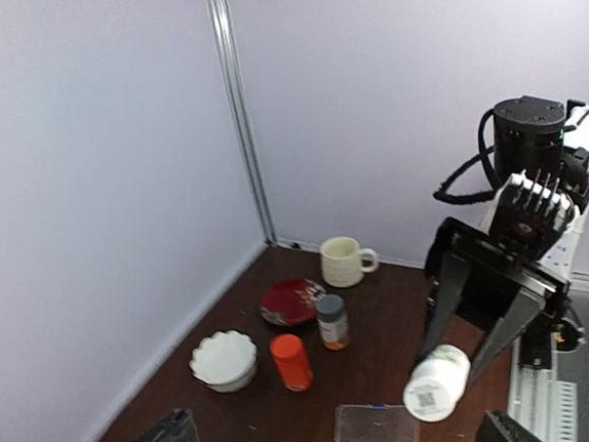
To get the cream mug sharp after focusing on the orange bottle seen at (x=287, y=349), would the focus have to move closer in?
no

Consider two claims. First: the orange bottle seen at (x=287, y=349) is farther from the lens than the cream mug. Second: the cream mug is farther from the lens than the orange bottle seen at (x=287, y=349). Which one is wrong, the second claim or the first claim?
the first claim

